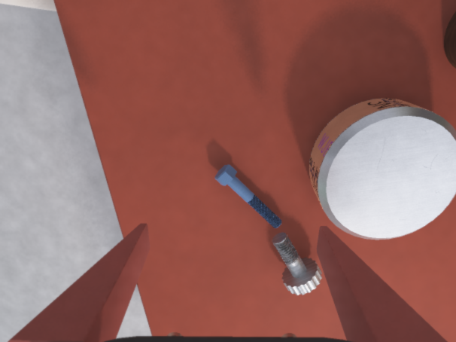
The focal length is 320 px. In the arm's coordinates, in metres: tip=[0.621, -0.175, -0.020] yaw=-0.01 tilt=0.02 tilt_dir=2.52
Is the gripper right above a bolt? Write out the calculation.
Bolt: pixel (247, 194)
Spot straight below the gripper: (235, 194)
Gap right in the image ≈ 0.008 m
Gap up in the image ≈ 0.005 m
Image right, in the arm's axes = (cos(yaw), sin(yaw)) = (cos(-0.01), sin(-0.01)) = (1.000, -0.010)
Image up, in the arm's axes = (-sin(yaw), cos(yaw)) = (0.010, 1.000)
Move = gap right × image right + gap up × image up = 0.008 × (1.000, -0.010) + 0.005 × (0.010, 1.000) = (0.008, 0.005) m
Target = tip + move = (0.621, -0.175) + (0.008, 0.005) = (0.629, -0.170) m
Distance to move = √(0.008² + 0.005²) = 0.009 m
Lined up (within 0.02 m)? 0.009 < 0.02, so yes
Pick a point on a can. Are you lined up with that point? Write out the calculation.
Can: pixel (386, 168)
Spot straight below the gripper: (235, 194)
Gap right in the image ≈ 0.086 m
Gap up in the image ≈ 0.036 m
Image right, in the arm's axes = (cos(yaw), sin(yaw)) = (cos(-0.01), sin(-0.01)) = (1.000, -0.010)
Image up, in the arm's axes = (-sin(yaw), cos(yaw)) = (0.010, 1.000)
Move = gap right × image right + gap up × image up = 0.086 × (1.000, -0.010) + 0.036 × (0.010, 1.000) = (0.086, 0.035) m
Target = tip + move = (0.621, -0.175) + (0.086, 0.035) = (0.707, -0.140) m
Distance to move = √(0.086² + 0.035²) = 0.093 m
Lined up (within 0.02 m)? 0.093 ≥ 0.02, so no
